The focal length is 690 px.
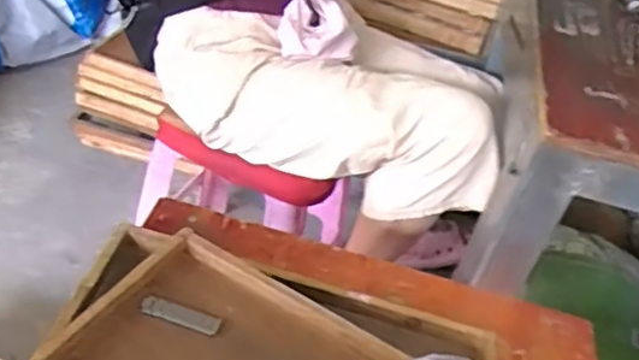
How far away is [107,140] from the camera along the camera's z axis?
1611 mm

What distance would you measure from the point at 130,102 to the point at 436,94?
876 millimetres

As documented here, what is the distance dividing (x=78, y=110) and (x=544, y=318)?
1.176 m

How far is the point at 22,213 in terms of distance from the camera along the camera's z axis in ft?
4.734

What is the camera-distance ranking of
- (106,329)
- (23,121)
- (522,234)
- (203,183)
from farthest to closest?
(23,121) → (203,183) → (522,234) → (106,329)

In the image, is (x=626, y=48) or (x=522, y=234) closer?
(x=522, y=234)

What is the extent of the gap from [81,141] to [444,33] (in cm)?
88.1

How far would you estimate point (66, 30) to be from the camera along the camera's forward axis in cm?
186.5

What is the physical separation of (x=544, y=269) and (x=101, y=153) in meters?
1.029

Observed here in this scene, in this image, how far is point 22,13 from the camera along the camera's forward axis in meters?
1.753

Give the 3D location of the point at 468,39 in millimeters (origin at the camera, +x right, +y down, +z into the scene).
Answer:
(264, -252, 1281)

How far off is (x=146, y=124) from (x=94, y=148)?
19.9 cm

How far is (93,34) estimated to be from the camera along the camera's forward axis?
1873mm

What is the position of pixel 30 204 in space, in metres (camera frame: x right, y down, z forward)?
(-0.633, 0.053, 1.463)

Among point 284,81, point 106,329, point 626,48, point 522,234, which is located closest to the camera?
point 106,329

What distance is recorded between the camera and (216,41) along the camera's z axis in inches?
37.95

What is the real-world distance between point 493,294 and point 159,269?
14.65 inches

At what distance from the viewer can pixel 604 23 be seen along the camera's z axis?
0.889 meters

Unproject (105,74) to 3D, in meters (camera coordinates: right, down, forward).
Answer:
(-0.486, -0.241, 1.532)

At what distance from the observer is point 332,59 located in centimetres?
99.7

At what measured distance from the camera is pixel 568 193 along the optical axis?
711mm

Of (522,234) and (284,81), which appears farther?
(284,81)
